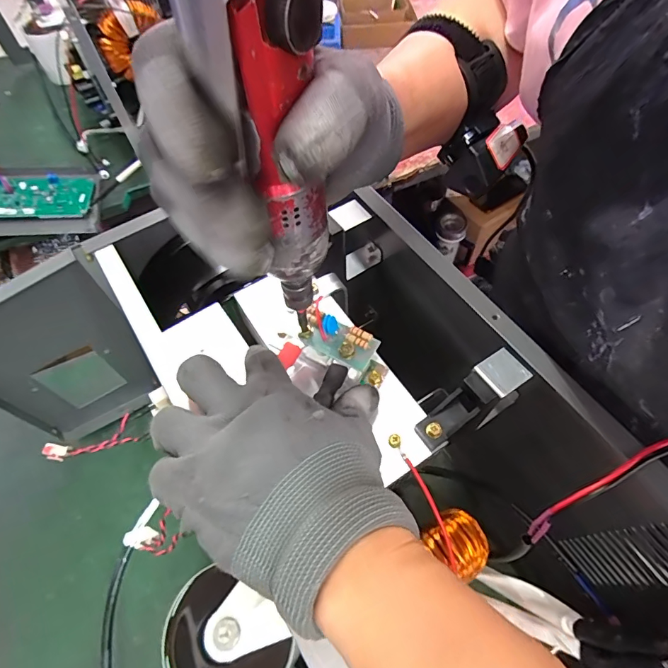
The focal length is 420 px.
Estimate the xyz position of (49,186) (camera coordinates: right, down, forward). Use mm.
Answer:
(-454, -235, 666)

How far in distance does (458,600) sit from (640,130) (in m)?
0.185

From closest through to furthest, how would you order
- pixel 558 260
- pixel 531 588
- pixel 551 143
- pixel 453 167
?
1. pixel 551 143
2. pixel 558 260
3. pixel 453 167
4. pixel 531 588

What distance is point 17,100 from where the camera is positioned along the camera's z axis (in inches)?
34.50

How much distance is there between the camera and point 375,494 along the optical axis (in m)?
0.181

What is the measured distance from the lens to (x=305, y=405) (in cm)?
21.5

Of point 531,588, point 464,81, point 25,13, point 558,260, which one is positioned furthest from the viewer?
point 25,13

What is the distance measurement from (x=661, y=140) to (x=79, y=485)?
54.4cm

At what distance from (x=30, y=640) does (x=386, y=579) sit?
1.404ft

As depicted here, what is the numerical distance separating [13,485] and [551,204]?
0.544 metres

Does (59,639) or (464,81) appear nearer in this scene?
(464,81)

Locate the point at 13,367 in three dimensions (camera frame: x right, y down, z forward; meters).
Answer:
(-0.281, 0.029, 0.367)

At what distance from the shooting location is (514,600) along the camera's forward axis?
31.8cm

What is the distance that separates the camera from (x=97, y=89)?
678 millimetres

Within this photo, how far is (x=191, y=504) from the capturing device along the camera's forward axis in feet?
0.633

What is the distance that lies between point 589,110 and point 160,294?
0.348 meters

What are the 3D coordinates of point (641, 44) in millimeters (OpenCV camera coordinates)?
(111, -104, 151)

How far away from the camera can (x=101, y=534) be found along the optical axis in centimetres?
43.5

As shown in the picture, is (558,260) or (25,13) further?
(25,13)

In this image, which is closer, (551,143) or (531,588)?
(551,143)

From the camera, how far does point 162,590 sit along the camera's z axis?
408 mm

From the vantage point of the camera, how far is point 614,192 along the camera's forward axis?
178 millimetres

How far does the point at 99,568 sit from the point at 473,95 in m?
0.529
